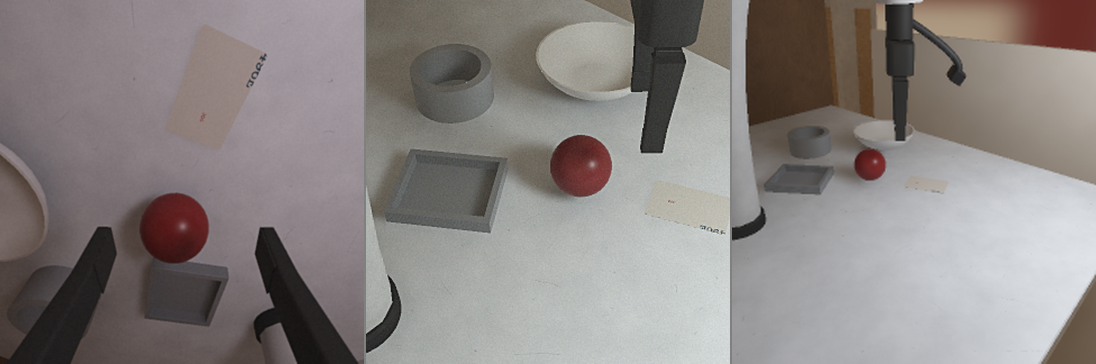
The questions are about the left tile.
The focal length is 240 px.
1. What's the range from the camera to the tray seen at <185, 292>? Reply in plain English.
33.6 cm, roughly.
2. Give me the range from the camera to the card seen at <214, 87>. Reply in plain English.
It's about 19.5 cm away.
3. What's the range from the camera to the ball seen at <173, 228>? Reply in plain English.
Looks like 20.0 cm.
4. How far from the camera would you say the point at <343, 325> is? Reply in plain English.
It's about 36.5 cm away.
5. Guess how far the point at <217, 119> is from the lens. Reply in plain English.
I'd say 20.9 cm.
